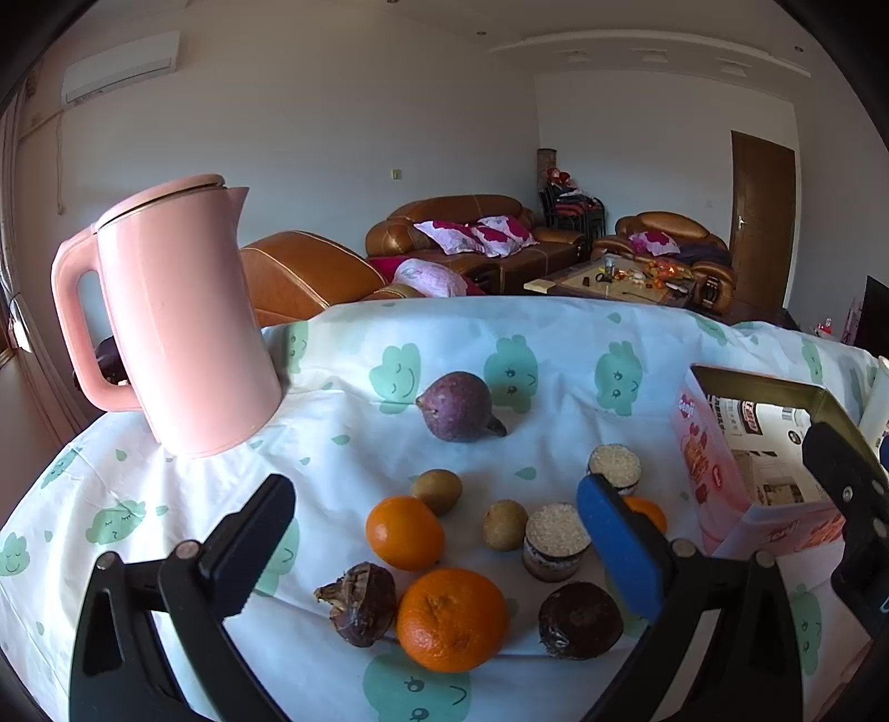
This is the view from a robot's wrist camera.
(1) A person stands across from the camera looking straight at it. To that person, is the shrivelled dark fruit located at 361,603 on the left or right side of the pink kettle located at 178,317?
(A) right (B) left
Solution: (B) left
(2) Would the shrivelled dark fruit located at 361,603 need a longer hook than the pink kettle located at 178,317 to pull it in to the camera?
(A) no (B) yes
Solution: (A) no
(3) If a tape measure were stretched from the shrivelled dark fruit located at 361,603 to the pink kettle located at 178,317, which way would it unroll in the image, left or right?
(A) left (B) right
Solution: (A) left
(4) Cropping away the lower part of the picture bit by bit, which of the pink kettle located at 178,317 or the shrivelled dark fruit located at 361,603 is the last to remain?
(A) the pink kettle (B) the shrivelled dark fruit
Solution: (A) the pink kettle
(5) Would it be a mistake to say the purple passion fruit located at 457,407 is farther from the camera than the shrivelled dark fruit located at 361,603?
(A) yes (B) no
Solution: (B) no
